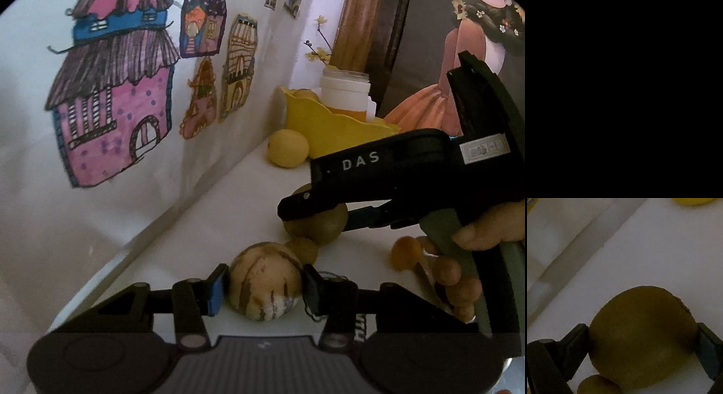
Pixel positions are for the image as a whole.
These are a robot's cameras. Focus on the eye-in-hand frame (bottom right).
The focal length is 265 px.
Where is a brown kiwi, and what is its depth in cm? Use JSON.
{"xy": [643, 337], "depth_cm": 11.4}
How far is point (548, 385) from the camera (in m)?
0.065
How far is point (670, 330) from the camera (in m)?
0.116
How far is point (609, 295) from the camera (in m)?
0.216
